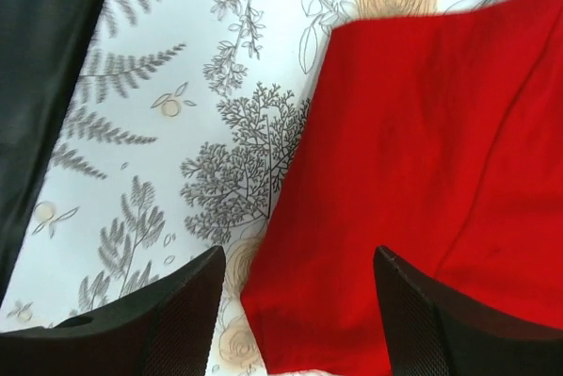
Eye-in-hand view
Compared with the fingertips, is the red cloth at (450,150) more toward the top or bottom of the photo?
Top.
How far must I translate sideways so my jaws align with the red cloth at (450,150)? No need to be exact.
8 centimeters right.
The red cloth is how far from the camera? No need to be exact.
19 centimeters.
